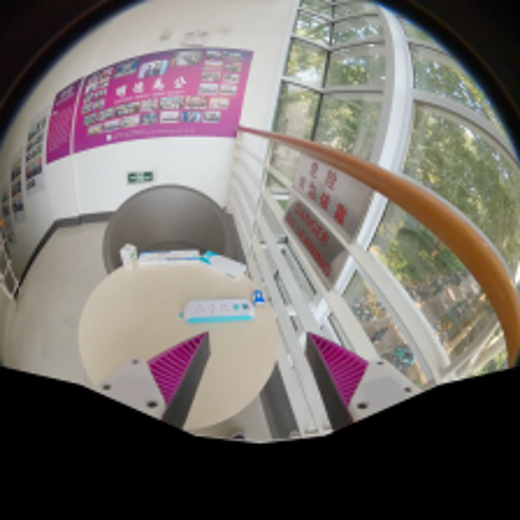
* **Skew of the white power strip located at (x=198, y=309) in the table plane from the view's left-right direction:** 11°
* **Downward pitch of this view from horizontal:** 38°
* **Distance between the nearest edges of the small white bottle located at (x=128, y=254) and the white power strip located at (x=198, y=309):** 27 cm
